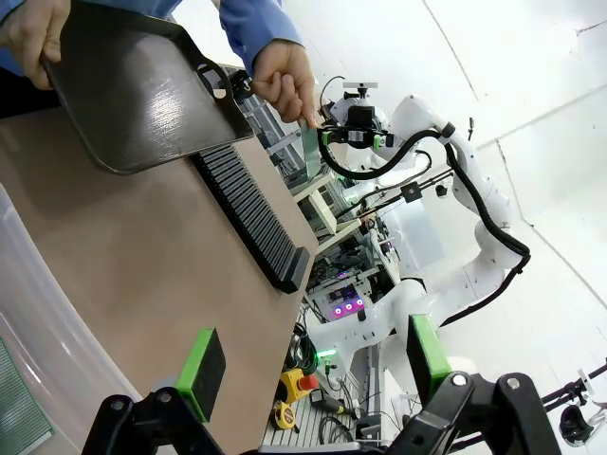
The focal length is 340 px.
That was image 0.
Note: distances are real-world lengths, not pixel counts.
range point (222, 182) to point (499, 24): 438.4 cm
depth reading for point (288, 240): 88.3 cm
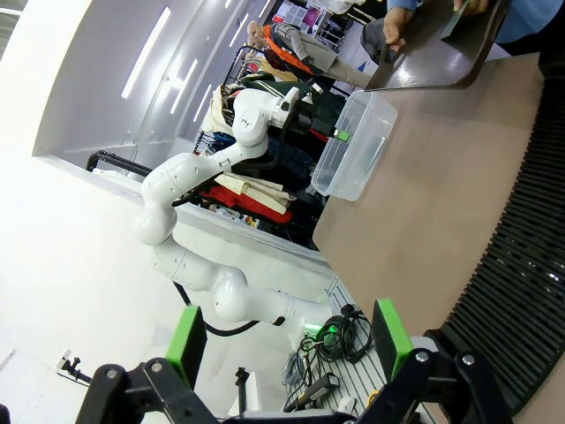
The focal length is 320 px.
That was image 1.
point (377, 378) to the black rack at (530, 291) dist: 51.4 cm
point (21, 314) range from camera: 195.9 cm
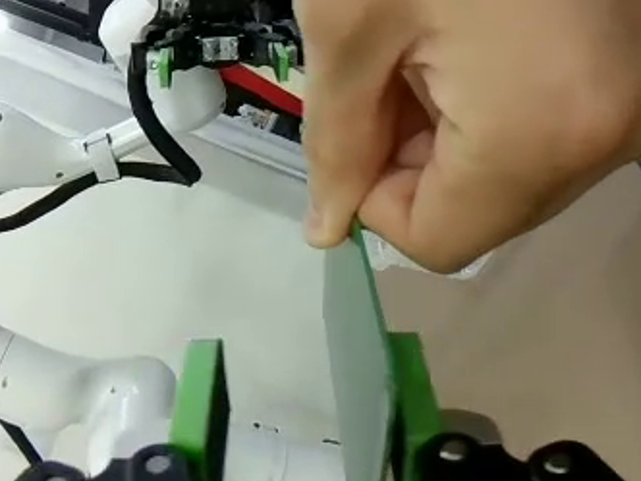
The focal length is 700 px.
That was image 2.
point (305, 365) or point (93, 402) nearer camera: point (93, 402)
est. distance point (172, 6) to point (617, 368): 49.4 cm
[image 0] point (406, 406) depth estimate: 134.5 cm
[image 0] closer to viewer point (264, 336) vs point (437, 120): point (264, 336)
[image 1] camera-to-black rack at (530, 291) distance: 28.3 cm
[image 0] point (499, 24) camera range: 320.9 cm
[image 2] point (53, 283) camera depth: 194.9 cm
